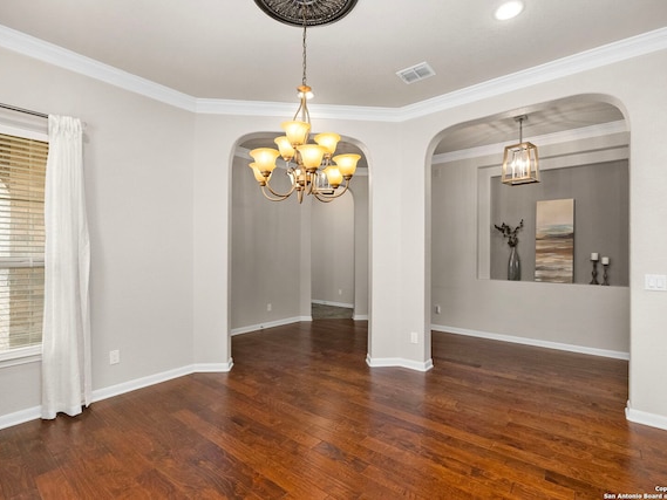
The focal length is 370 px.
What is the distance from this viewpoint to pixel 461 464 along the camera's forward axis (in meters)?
2.27

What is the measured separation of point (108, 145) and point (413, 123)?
302cm

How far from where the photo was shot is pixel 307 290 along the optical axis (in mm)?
6796

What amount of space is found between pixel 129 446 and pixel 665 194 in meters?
4.14

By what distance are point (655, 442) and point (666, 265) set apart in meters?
1.23

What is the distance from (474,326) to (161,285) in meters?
4.44

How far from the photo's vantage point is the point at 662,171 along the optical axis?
2699mm

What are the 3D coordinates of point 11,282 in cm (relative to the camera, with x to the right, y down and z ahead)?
(-242, 25, 273)

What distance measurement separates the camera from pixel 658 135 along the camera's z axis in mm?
2720

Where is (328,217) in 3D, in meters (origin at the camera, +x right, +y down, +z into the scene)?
(-0.11, -0.80, 8.98)

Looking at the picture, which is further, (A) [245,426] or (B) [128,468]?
(A) [245,426]

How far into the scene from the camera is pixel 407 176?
13.5ft

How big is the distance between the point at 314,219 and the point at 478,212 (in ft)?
14.6

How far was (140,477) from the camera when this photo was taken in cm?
211

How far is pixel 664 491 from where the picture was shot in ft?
6.68

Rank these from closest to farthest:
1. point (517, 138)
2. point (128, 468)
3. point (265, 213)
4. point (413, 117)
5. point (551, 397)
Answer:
point (128, 468)
point (551, 397)
point (413, 117)
point (517, 138)
point (265, 213)

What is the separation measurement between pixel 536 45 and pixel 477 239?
128 inches

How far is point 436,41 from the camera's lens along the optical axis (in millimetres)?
2778

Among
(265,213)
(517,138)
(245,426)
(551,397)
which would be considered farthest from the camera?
(265,213)

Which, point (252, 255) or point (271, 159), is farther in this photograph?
point (252, 255)

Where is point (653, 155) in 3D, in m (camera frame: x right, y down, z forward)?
(2.36, -0.70, 2.73)

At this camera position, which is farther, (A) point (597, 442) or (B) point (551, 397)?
(B) point (551, 397)

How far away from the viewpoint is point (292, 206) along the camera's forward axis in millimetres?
6586
